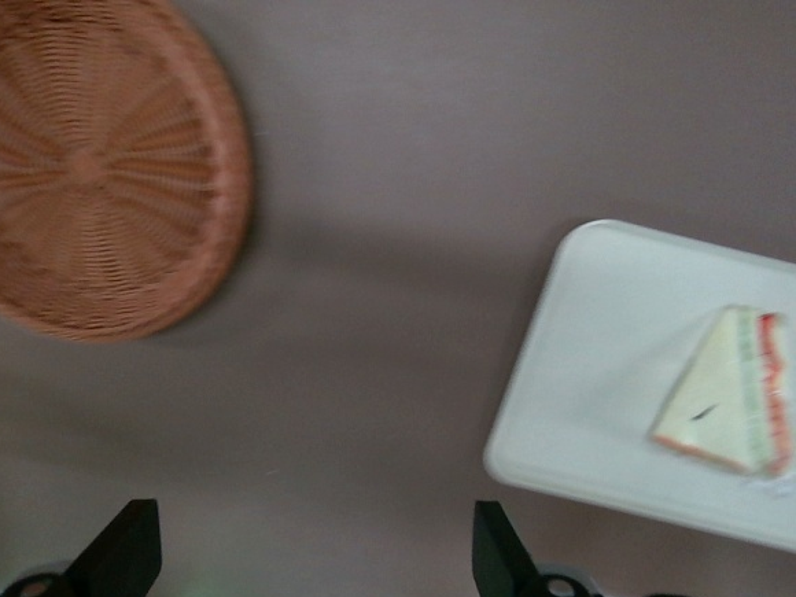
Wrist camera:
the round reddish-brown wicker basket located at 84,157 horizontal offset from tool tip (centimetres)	left by 22
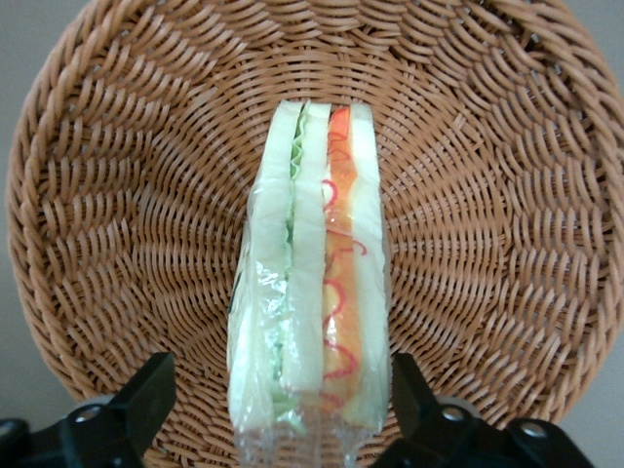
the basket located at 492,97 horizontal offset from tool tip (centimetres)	right by 10
